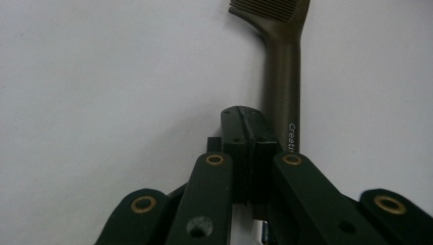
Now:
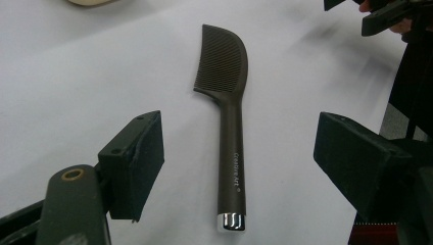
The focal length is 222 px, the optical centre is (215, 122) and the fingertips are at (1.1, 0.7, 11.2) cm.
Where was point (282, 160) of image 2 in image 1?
[352, 120]
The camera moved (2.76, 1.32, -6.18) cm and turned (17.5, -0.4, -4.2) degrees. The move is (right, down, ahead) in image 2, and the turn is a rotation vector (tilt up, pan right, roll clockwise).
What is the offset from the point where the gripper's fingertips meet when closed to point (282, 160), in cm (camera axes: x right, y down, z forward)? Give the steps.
Same point in image 1: (352, 120)
Lens distortion: small
Without the rotation = (352, 120) rotated by (-17.5, 0.4, 4.2) degrees = (359, 201)
Parallax in x = 359 - 282 = 77 px
Pixels from centre = 359 - 215 = 144 px
Depth = (focal length * move right - pixels from centre * move ahead) / parallax = (222 * 2.76 - 144 * (-6.18)) / 77 = (612.72 - (-889.92)) / 77 = 1502.64 / 77 = 19.5 cm
Right of the camera = (x - centre x) * depth / focal length = (282 - 215) * 19.5 / 222 = 5.9 cm
Down from the camera = (y - centre y) * depth / focal length = (160 - 122) * 19.5 / 222 = 3.3 cm
From the fingertips = (right, down, depth) - fingertips = (5.9, 3.3, 19.5) - (1.1, 0.7, 11.2) = (4.8, 2.6, 8.3) cm
Between the fingers? no
